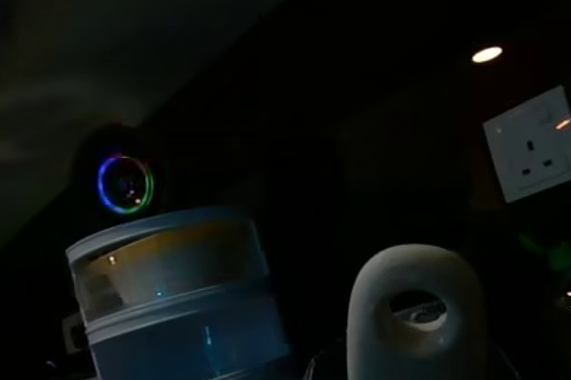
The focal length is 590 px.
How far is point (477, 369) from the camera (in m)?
0.075
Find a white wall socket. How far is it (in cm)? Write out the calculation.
Pixel: (536, 154)
Opposite edges: (520, 104), (548, 187)
Span in the image = sqrt((548 - 520)^2 + (187 - 104)^2) = 88 px
Physical span: about 8.5 cm
Depth = focal length * physical span / span in the image = 590 * 8.5 / 88 = 57.0 cm
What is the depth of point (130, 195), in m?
0.752
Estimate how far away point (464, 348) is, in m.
0.073
